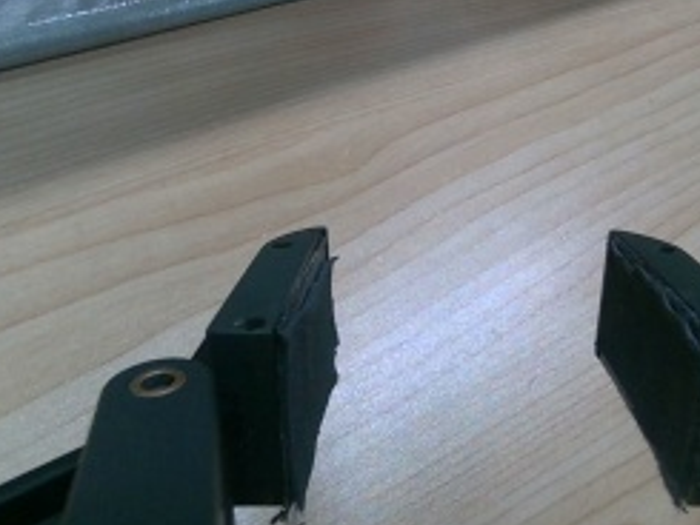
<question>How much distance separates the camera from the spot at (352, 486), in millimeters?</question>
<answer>Roughly 137 millimeters.</answer>
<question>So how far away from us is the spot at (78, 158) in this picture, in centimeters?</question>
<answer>18.0 centimeters, roughly.</answer>
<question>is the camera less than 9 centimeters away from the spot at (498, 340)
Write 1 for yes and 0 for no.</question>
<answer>0</answer>
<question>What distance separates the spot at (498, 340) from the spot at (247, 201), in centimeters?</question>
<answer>~7.9 centimeters</answer>
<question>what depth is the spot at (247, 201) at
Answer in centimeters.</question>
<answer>It's 17.8 centimeters away.</answer>
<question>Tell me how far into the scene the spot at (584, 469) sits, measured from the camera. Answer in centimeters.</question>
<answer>Its depth is about 14.3 centimeters.</answer>
